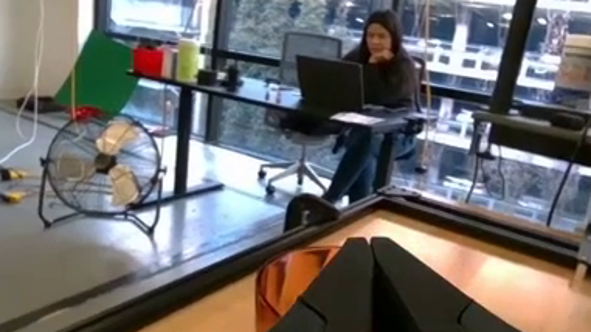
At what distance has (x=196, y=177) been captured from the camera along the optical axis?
344.1 cm

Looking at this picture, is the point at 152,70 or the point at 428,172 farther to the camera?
the point at 428,172

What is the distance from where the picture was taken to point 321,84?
95.46 inches

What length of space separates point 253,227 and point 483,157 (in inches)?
70.38

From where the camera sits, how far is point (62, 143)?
256.4 centimetres

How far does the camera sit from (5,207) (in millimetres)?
2596

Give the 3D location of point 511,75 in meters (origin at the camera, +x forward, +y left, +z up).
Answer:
(1.156, -0.504, 0.211)

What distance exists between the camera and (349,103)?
2.359 meters

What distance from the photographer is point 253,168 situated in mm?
3765

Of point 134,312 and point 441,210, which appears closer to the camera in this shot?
point 134,312

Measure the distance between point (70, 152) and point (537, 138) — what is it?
222.5 centimetres

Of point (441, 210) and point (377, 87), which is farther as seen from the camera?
point (377, 87)

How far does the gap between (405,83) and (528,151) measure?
177.4cm

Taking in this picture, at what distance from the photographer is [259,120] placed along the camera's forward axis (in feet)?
12.840

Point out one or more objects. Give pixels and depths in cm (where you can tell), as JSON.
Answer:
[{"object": "person", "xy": [373, 96]}, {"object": "laptop", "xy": [331, 86], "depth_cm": 239.9}]

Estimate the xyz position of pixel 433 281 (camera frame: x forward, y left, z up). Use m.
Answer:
(0.080, -0.022, -0.019)

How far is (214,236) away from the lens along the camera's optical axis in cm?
259.4

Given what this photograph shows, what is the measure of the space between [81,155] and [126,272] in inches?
29.52
